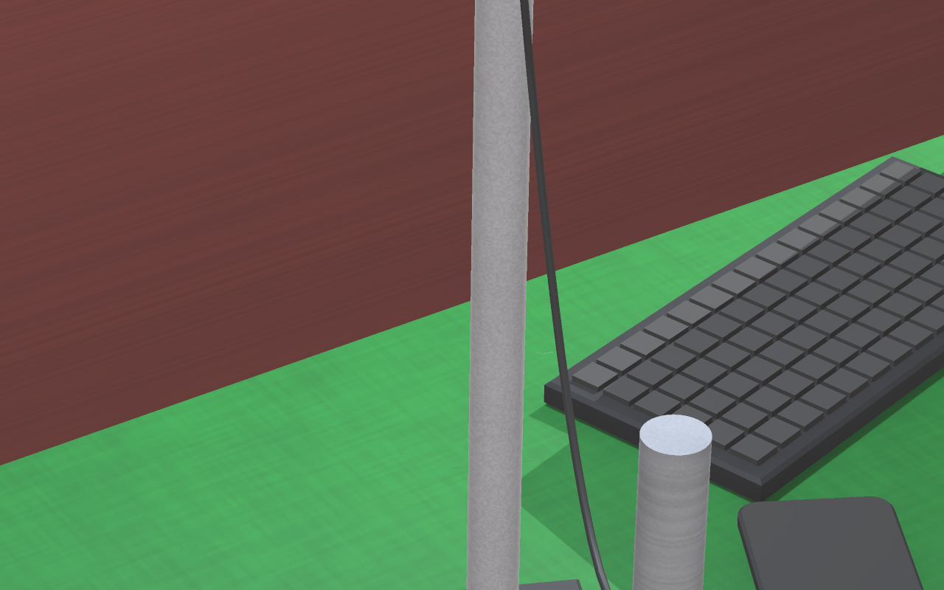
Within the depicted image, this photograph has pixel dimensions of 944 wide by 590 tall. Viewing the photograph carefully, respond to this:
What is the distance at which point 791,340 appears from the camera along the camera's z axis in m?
1.633

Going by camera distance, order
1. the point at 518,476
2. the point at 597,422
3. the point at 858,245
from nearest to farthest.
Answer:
the point at 518,476
the point at 597,422
the point at 858,245

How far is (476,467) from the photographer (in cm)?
134.8

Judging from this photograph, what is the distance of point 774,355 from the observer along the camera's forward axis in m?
1.621

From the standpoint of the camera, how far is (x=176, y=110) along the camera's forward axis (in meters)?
1.635

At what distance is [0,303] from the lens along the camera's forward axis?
1626 millimetres

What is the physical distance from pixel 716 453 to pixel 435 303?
28.7 centimetres

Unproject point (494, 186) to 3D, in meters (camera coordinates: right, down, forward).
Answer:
(0.009, -0.042, 1.275)

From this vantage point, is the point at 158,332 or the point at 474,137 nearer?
the point at 474,137

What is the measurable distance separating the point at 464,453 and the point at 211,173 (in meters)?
0.208

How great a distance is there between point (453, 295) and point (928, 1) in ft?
1.128

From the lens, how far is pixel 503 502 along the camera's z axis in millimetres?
1354

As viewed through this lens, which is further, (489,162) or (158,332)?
(158,332)

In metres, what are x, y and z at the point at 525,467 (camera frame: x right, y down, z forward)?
(0.025, 0.082, 1.567)

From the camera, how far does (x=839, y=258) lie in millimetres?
1701

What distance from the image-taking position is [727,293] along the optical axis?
167.0 cm

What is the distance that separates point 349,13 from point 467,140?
0.397 ft

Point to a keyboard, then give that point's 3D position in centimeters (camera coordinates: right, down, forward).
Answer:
(788, 335), at (15.7, 2.0, 163.7)
